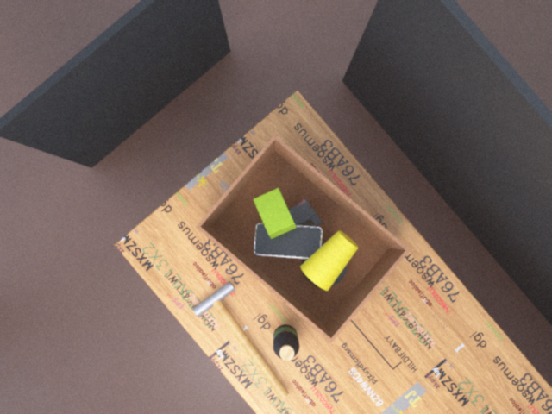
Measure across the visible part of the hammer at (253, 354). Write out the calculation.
Actual span ≈ 30.1 cm
Edge pixels: (210, 294), (284, 396)
Span in the image = √((284 − 210)² + (396 − 294)²) = 126 px
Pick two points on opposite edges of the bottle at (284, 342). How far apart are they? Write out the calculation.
Actual span ≈ 5.7 cm
Edge pixels: (272, 342), (298, 342)
Span in the image = 298 − 272 = 26 px
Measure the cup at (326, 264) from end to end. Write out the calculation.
Actual span ≈ 12.2 cm
Edge pixels: (311, 280), (352, 239)
Span in the image = √((352 − 311)² + (280 − 239)²) = 58 px
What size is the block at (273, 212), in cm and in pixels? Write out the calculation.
Actual span ≈ 9.7 cm
Edge pixels: (265, 193), (283, 233)
Span in the image = √((283 − 265)² + (233 − 193)²) = 44 px
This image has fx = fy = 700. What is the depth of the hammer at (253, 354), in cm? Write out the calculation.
Depth = focal length × actual span ÷ span in the image = 700 × 30.1 ÷ 126 = 167.2 cm
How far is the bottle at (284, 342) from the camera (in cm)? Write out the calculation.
Depth = focal length × actual span ÷ span in the image = 700 × 5.7 ÷ 26 = 153.5 cm
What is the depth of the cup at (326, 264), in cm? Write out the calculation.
Depth = focal length × actual span ÷ span in the image = 700 × 12.2 ÷ 58 = 147.2 cm
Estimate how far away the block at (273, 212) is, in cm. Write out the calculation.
Depth = focal length × actual span ÷ span in the image = 700 × 9.7 ÷ 44 = 154.3 cm
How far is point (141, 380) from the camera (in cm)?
230.7
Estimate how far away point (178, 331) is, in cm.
231.2
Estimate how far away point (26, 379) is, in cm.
230.6
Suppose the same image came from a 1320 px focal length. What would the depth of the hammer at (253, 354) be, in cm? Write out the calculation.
Depth = focal length × actual span ÷ span in the image = 1320 × 30.1 ÷ 126 = 315.3 cm
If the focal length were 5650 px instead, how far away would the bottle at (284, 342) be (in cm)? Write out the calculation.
Depth = focal length × actual span ÷ span in the image = 5650 × 5.7 ÷ 26 = 1238.7 cm
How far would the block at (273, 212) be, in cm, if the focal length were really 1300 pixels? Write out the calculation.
Depth = focal length × actual span ÷ span in the image = 1300 × 9.7 ÷ 44 = 286.6 cm
